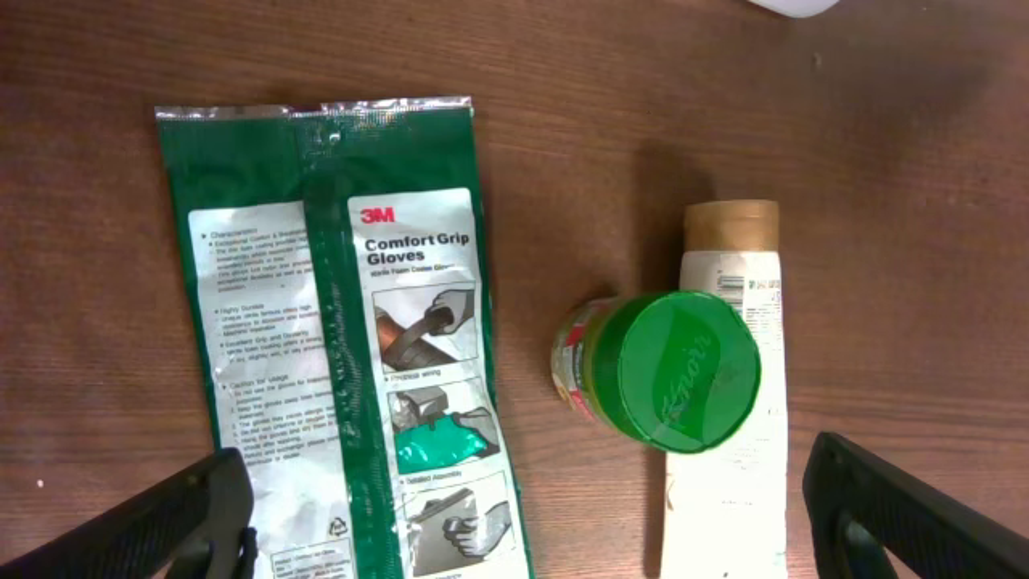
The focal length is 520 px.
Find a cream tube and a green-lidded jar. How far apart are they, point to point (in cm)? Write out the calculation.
Cream tube: pixel (727, 481), depth ≈ 27.4 cm
Green-lidded jar: pixel (655, 361), depth ≈ 20.5 cm
Difference in the image plane ≈ 9.3 cm
Depth difference = 27.4 − 20.5 = 6.9 cm
Distance = √(difference in the image plane² + depth difference²) = √(9.3² + 6.9²) = 11.6 cm
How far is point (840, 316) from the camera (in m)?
0.332
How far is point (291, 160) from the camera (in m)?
0.243
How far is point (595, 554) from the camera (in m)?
0.280
